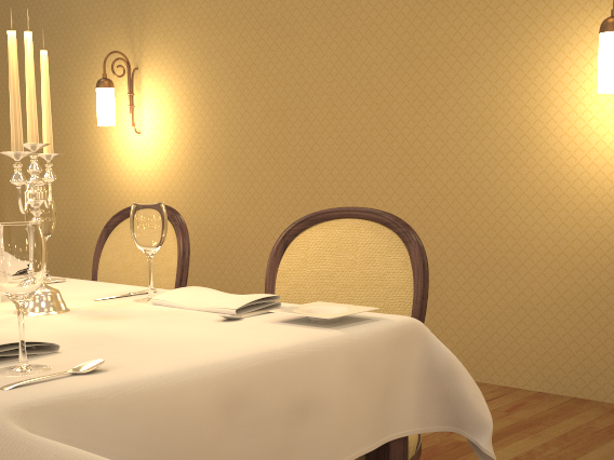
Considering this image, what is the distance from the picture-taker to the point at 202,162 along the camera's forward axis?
5823mm

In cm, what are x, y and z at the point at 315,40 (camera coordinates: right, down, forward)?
(4, -101, 520)

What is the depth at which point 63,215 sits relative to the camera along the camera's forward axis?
680cm

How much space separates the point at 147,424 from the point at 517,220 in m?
3.32

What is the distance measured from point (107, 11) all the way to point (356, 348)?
5.02 m

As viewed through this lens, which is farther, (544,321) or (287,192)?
(287,192)

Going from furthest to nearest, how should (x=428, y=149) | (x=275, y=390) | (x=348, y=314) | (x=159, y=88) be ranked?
(x=159, y=88)
(x=428, y=149)
(x=348, y=314)
(x=275, y=390)

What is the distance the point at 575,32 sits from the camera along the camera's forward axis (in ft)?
13.9

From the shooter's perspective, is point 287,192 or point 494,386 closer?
point 494,386

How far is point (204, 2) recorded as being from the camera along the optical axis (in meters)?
5.72

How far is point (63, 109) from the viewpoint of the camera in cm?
671

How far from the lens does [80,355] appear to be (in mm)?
1572

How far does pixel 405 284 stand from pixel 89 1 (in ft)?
15.3

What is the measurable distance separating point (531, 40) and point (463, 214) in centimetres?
85

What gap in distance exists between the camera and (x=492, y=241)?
4565mm

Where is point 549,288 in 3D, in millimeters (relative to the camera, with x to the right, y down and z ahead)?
(1098, 269, 4388)

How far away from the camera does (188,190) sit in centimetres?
592

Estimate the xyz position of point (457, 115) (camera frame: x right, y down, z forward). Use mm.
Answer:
(717, -546, 4652)

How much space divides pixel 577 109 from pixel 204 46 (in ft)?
7.83

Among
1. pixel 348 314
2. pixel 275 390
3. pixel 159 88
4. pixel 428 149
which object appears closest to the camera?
pixel 275 390

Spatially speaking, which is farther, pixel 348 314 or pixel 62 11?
pixel 62 11

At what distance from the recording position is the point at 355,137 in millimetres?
5057

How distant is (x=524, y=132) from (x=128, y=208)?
2.12m
